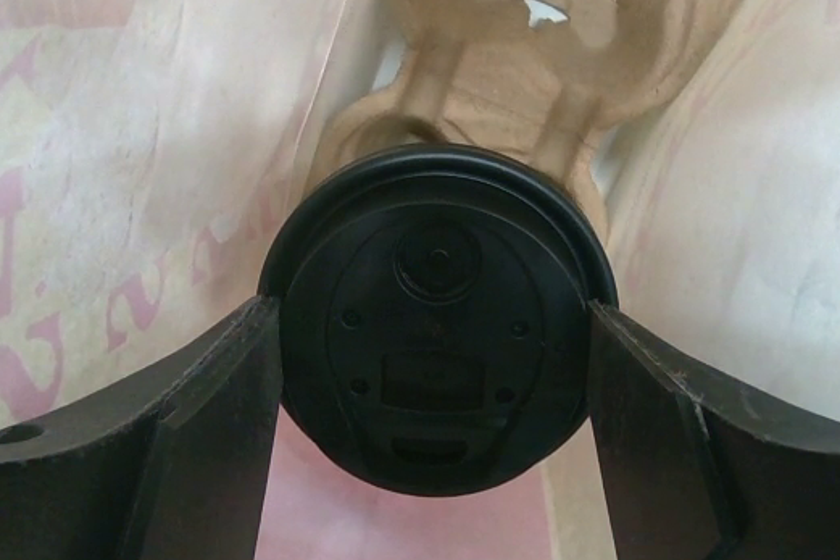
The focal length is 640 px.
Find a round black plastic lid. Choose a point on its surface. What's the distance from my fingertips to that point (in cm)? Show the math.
Where the fingertips would meet: at (435, 316), depth ≈ 14.9 cm
Round black plastic lid: at (434, 381), depth ≈ 14.8 cm
Forward = object depth − fingertip depth = 14.8 − 14.9 = -0.1 cm
Right of the fingertips ≈ 0.0 cm
Down from the fingertips ≈ 1.5 cm
Total distance = √(forward² + right² + down²) = √((-0.1)² + 0.0² + 1.5²) = 1.5 cm
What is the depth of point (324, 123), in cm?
28.7
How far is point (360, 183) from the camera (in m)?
0.142
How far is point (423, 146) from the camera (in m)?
0.144
